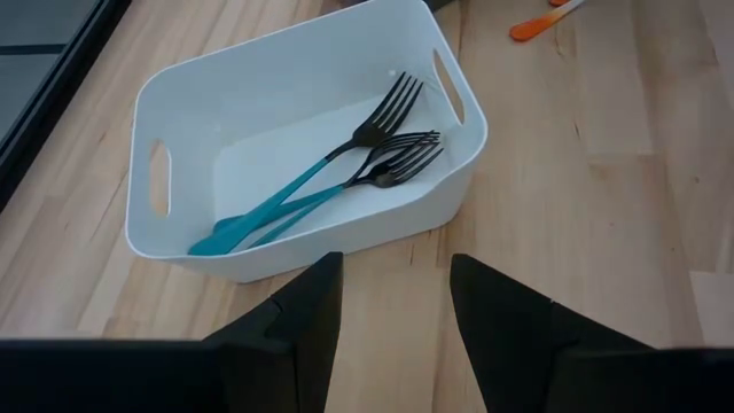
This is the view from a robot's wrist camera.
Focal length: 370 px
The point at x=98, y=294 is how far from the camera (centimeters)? Approximately 27.1 centimeters.
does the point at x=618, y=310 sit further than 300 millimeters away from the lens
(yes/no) No
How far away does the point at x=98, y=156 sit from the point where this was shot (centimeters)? Roughly 33.5 centimeters.
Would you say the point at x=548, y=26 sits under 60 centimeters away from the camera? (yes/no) Yes
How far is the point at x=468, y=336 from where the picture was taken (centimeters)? I'd estimate 9.3 centimeters.
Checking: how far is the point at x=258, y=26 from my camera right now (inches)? 14.8 inches or so.
